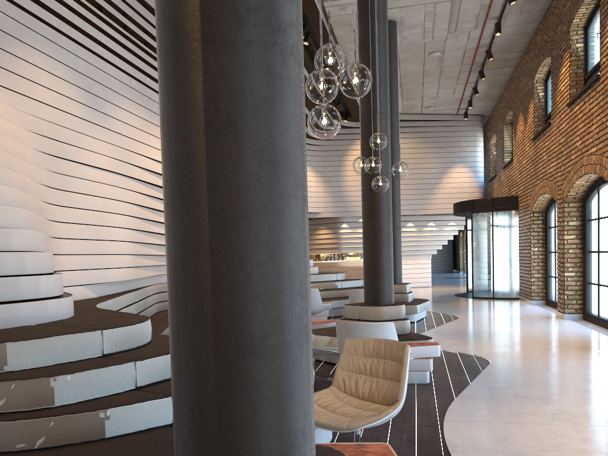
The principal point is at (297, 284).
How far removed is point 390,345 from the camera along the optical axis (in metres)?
3.47

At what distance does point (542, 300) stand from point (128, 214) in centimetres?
986

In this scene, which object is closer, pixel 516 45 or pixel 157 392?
pixel 157 392

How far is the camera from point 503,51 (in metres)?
12.7

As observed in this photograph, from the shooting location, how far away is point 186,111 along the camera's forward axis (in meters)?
1.21

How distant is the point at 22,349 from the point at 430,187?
17.2m

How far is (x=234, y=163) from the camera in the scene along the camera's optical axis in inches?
47.0

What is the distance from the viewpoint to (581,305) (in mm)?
9734

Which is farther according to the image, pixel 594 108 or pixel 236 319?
pixel 594 108

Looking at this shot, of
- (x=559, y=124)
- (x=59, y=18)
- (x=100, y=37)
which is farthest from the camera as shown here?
(x=559, y=124)

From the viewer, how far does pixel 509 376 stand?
554cm

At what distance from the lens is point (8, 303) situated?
3.67 m

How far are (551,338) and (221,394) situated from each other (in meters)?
7.66

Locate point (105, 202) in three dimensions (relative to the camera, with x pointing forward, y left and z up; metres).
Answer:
(6.67, 2.45, 1.04)

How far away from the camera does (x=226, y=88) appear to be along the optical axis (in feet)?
3.88

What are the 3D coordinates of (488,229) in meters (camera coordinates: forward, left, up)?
(14.31, -5.22, 1.51)

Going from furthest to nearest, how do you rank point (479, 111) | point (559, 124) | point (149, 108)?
point (479, 111) → point (559, 124) → point (149, 108)

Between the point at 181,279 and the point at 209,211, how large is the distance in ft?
0.59

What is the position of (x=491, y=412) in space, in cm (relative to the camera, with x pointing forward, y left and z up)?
(430, -159, -105)

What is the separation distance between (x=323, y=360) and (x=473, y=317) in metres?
5.15

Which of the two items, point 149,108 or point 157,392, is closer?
point 157,392

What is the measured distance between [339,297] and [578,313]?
189 inches

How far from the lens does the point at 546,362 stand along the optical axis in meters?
6.15
